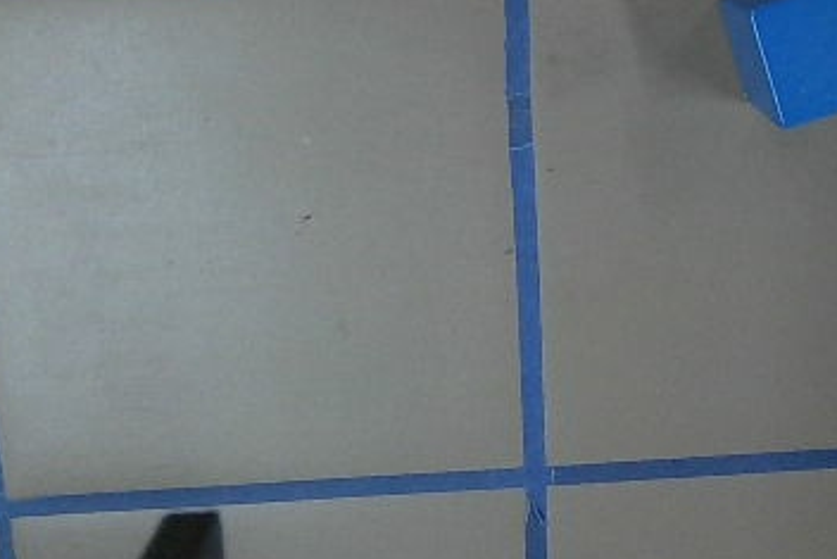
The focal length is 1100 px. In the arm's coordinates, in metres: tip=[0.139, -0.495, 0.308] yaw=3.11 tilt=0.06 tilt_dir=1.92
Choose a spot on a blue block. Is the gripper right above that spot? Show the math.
Blue block: at (812, 36)
Going straight down, the gripper lands at: (488, 153)
Offset right in the image ≈ 0.119 m
Offset up in the image ≈ 0.051 m
Image right, in the arm's axes = (cos(yaw), sin(yaw)) = (cos(3.11), sin(3.11)) = (-1.000, 0.032)
Image up, in the arm's axes = (-sin(yaw), cos(yaw)) = (-0.032, -1.000)
Move = offset right × image right + offset up × image up = 0.119 × (-1.000, 0.032) + 0.051 × (-0.032, -1.000) = (-0.121, -0.047) m
Goal = tip + move = (0.139, -0.495) + (-0.121, -0.047) = (0.018, -0.542) m
Length of the move = √((-0.121)² + (-0.047)²) = 0.130 m
Lined up (within 0.02 m)? 0.130 ≥ 0.02, so no
